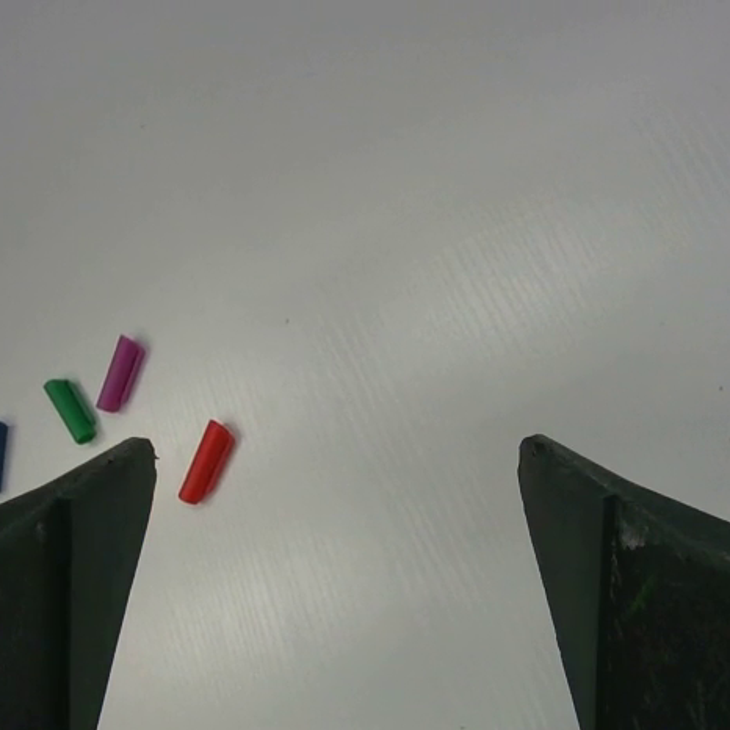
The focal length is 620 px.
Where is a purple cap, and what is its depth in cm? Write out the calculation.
Pixel: (129, 353)
Endpoints: (109, 411), (134, 340)
Size in the image = sqrt((134 - 109)**2 + (411 - 340)**2) = 75 px
True size ~ 4.0 cm
Depth = focal length * true size / size in the image = 620 * 4.0 / 75 = 33.1 cm
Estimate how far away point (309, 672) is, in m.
0.272
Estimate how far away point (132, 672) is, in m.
0.302
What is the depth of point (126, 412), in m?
0.331
